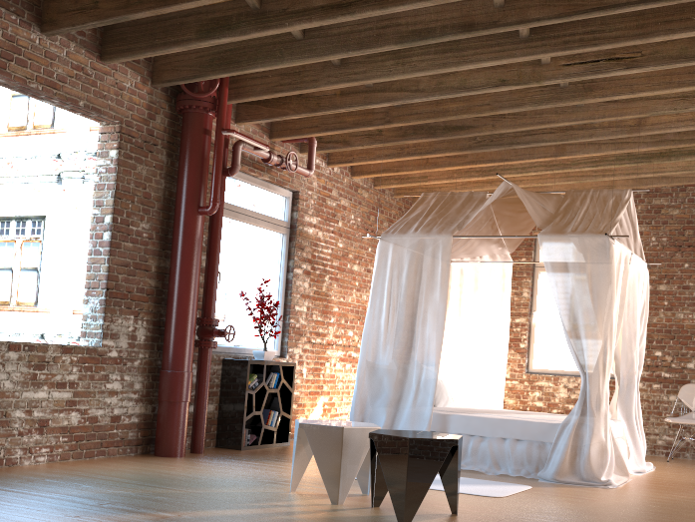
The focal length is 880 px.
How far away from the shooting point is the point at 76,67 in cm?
687

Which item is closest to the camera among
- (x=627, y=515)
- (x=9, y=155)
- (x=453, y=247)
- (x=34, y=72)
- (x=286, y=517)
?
(x=286, y=517)

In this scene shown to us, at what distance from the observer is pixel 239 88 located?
790 cm

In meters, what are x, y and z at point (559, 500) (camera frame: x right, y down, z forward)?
(1.53, 1.72, 6.14)

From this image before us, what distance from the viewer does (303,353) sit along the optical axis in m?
9.73

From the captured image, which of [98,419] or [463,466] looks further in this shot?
[463,466]

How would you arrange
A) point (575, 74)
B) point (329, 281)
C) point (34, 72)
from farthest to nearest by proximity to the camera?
1. point (329, 281)
2. point (575, 74)
3. point (34, 72)

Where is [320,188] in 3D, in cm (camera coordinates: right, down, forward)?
(-30, -81, 1002)

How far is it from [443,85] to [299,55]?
1.37 metres

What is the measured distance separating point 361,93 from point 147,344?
2885mm

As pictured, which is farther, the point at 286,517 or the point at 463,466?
the point at 463,466

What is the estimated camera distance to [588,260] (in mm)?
7425

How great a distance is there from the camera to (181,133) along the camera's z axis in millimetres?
7746

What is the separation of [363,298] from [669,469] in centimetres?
417

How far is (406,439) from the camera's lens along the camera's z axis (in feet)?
16.3

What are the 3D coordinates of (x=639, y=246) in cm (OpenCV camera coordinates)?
(294, -15, 871)

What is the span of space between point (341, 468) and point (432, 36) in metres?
3.11

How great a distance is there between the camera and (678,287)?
34.0 ft

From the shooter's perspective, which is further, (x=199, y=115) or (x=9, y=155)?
(x=9, y=155)

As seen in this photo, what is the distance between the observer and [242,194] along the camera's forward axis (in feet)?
29.2

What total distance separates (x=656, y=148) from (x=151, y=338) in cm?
536

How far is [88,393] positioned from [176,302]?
1.06 metres

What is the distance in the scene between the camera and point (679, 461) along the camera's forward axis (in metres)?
9.68
